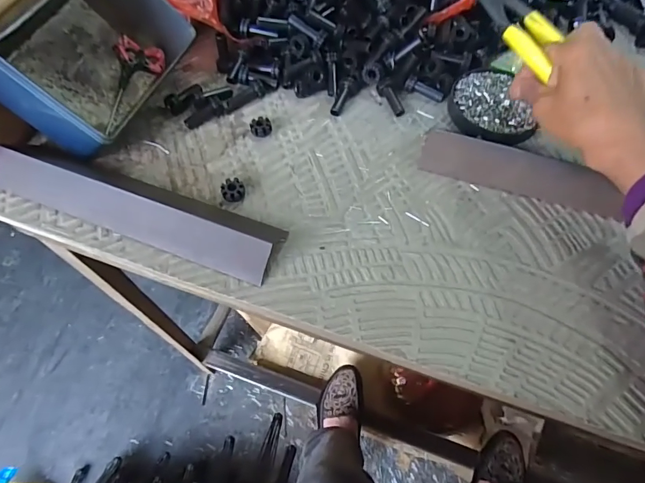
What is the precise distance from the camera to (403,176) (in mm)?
357

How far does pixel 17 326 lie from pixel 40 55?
3.575 ft

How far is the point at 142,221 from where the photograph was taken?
31.2 cm

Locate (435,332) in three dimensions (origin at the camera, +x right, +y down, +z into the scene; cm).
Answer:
(7.9, 6.4, 29.2)

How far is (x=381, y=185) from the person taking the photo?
35.2 centimetres

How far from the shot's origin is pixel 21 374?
107.3cm

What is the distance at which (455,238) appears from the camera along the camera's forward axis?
1.084 feet

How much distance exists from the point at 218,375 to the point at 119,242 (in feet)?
2.700

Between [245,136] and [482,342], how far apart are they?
0.259 m

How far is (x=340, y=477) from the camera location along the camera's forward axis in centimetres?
45.7

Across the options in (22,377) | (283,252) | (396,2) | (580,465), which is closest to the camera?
(283,252)

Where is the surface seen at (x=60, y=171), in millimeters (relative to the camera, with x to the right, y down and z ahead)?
(-205, -55, 319)

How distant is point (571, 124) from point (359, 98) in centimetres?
18.5

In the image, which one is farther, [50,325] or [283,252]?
[50,325]

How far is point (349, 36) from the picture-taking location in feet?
1.276

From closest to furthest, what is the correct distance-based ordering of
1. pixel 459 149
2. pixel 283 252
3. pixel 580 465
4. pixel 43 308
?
pixel 283 252, pixel 459 149, pixel 580 465, pixel 43 308

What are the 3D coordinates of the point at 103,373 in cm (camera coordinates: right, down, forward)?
(-56.5, 33.9, 105.9)

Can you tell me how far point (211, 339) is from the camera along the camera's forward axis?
3.218ft

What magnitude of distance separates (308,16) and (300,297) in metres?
0.263

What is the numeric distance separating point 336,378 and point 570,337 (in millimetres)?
637

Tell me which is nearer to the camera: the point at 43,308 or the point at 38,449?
the point at 38,449

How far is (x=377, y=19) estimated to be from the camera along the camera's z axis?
0.398m

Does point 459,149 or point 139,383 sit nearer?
point 459,149
